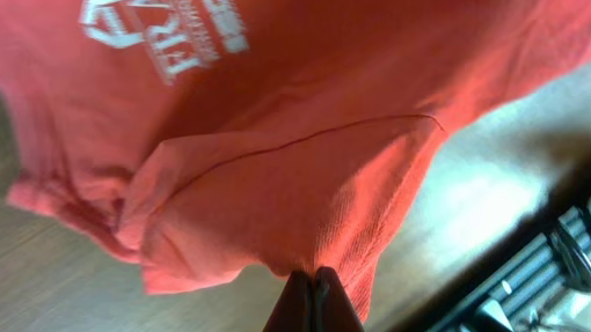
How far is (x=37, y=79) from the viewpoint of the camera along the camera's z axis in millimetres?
263

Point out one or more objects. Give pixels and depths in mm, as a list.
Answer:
- white lettering (166, 15): 271 mm

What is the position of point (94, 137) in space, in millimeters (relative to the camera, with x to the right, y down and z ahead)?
(-144, -21, 276)

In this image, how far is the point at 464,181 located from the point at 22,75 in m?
0.36

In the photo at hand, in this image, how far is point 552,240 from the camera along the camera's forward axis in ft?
1.17

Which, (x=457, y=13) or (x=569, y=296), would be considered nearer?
(x=457, y=13)

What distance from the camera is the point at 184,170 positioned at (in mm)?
275

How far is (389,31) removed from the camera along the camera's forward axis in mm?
293

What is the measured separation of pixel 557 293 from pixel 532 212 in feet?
0.28

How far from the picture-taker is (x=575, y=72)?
35.8 cm

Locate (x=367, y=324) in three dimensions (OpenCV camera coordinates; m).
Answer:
(0.067, 0.146, 0.345)

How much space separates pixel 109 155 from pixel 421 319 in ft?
1.01

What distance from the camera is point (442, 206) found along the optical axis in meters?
0.35

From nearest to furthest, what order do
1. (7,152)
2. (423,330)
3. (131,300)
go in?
(7,152), (131,300), (423,330)

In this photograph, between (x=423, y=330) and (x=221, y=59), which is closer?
(x=221, y=59)

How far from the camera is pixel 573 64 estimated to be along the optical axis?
342 millimetres

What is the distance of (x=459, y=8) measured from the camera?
0.968 ft

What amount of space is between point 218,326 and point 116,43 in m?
0.23
